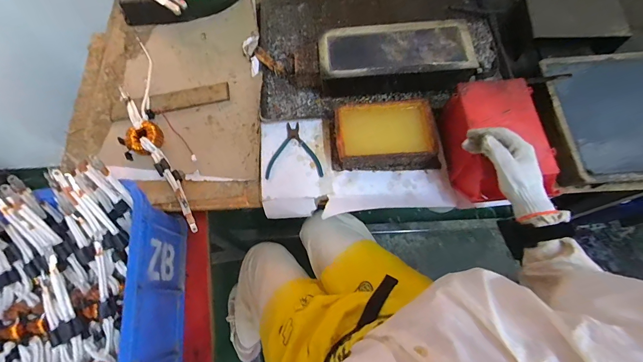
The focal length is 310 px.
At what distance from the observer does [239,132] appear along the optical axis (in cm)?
75.0

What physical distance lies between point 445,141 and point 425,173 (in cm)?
9.4

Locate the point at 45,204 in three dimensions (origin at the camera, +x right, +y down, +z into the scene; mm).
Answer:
(-513, 45, 568)

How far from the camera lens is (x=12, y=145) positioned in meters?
1.352

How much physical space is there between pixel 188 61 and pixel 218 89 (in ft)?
0.455

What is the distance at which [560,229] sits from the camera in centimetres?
44.4

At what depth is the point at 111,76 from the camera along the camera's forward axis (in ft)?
2.747

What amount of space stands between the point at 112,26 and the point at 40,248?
0.674 metres

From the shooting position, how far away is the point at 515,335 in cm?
25.2

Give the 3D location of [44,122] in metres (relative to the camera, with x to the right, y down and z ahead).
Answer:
(-1.203, -0.254, 1.326)

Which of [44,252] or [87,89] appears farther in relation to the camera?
[87,89]

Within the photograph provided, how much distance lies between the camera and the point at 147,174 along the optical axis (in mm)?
714

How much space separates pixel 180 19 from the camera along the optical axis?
835mm

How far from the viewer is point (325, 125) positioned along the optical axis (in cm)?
72.3

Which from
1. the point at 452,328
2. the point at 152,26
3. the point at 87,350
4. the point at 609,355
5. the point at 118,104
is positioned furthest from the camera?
the point at 152,26

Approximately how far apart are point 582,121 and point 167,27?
1501 millimetres

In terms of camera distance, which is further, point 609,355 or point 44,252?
point 44,252

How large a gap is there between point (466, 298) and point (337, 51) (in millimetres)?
590

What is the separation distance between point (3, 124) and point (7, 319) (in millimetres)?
1118

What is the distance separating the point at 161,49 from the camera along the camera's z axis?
86.0cm

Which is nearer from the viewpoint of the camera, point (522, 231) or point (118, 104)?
point (522, 231)

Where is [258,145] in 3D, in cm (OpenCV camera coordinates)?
(-14.8, -8.3, 71.2)

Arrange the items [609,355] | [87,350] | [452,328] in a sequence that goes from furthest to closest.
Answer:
[87,350], [452,328], [609,355]
